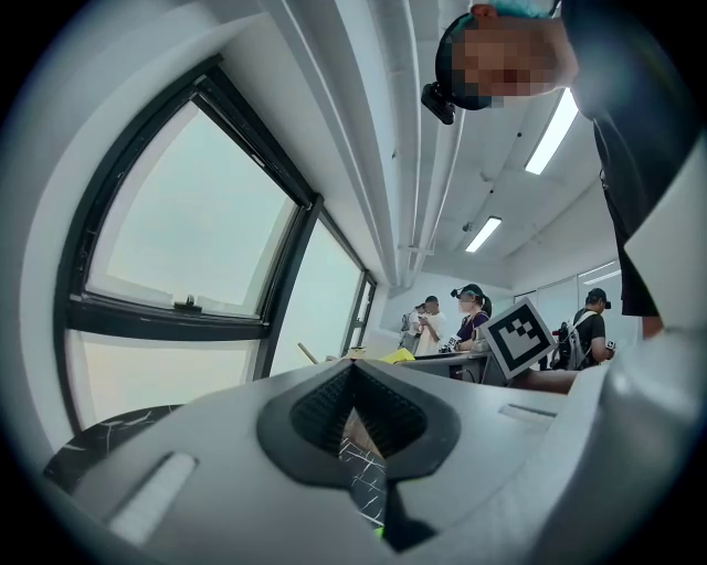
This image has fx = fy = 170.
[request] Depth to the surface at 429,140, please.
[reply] 145.6 cm
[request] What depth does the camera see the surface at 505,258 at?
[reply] 369.6 cm
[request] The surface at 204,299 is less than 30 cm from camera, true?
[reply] no
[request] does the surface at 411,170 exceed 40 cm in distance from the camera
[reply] yes
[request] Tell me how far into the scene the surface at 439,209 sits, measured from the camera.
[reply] 114.6 cm
